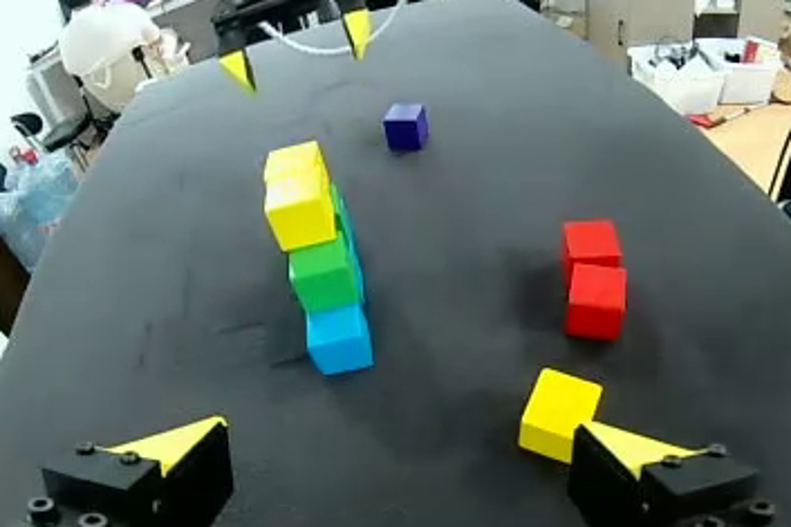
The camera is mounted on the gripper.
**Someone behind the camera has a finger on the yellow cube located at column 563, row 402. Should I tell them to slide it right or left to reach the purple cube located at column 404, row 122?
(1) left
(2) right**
1

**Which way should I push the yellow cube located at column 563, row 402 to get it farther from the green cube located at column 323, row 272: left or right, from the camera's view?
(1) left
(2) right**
2

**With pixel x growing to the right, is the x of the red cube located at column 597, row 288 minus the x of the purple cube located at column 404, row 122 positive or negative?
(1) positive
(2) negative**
1

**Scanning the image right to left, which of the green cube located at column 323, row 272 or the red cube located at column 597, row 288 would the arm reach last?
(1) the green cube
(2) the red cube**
1

